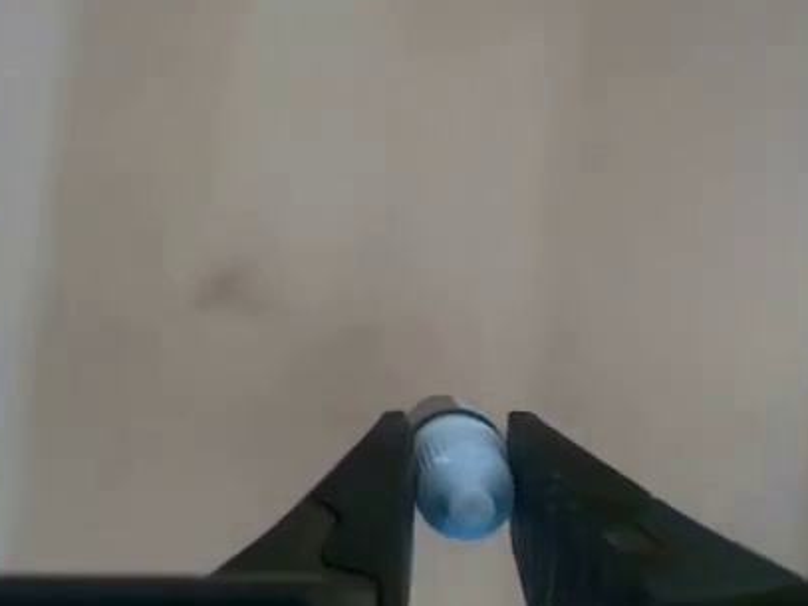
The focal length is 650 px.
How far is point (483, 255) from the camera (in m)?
0.187
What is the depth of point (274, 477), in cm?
18.2
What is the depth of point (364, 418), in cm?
18.4
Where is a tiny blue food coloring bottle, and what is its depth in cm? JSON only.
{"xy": [459, 475], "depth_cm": 9.1}
